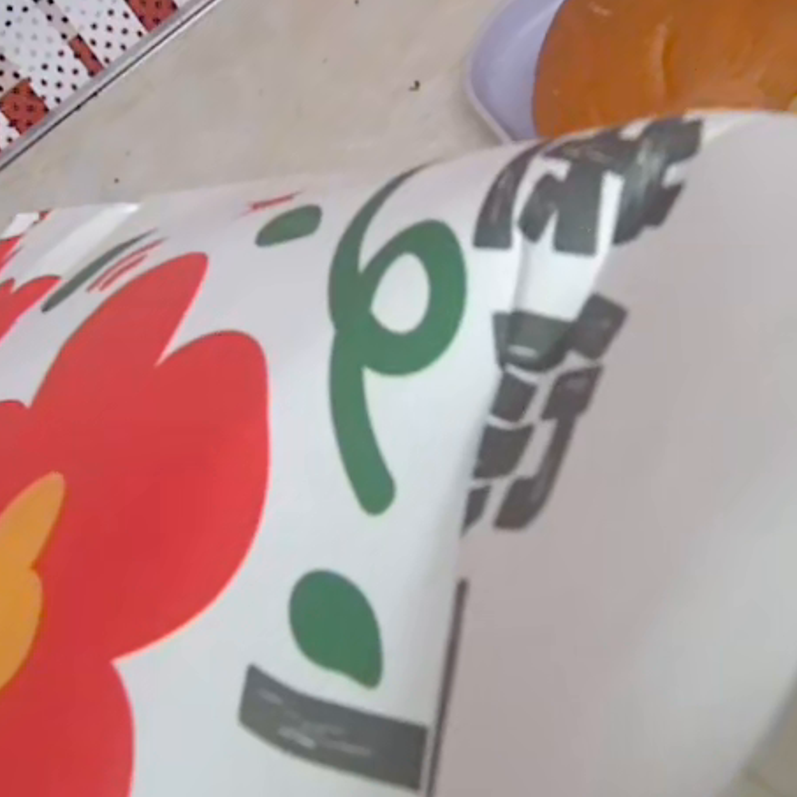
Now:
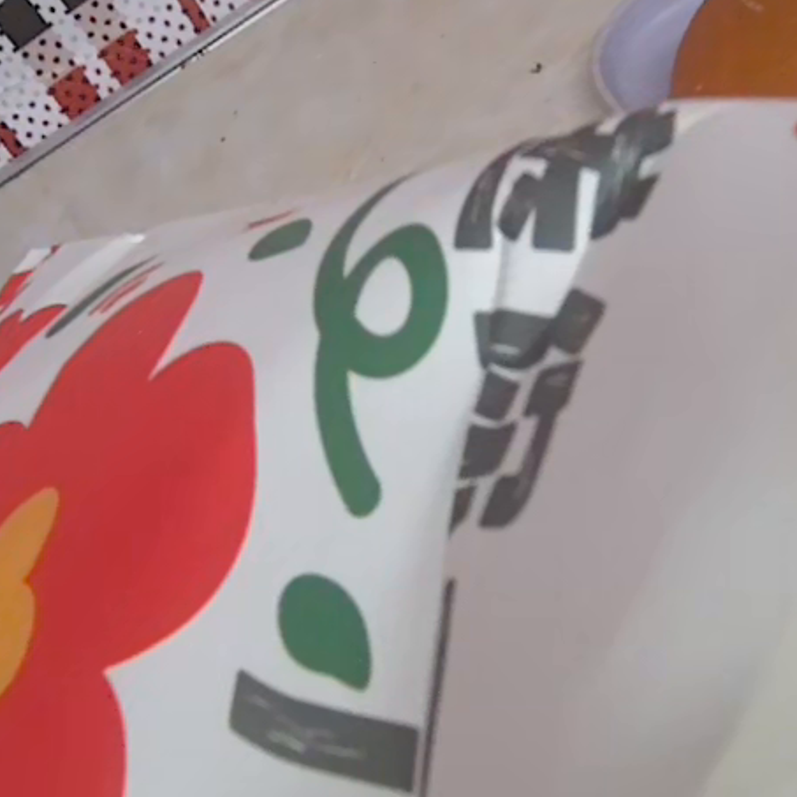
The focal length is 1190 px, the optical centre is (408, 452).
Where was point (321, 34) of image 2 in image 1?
[209, 67]
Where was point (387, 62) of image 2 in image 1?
[272, 91]
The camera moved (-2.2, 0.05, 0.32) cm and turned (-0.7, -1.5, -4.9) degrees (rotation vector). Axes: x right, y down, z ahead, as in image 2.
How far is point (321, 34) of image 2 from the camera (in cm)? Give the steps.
Same point in image 1: (209, 67)
Lens distortion: small, but non-square pixels can throw off triangulation
Depth by eye ≈ 49.3 cm
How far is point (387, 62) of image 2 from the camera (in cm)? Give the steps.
Same point in image 1: (272, 91)
Lens distortion: small, but non-square pixels can throw off triangulation
Depth by eye ≈ 46.4 cm
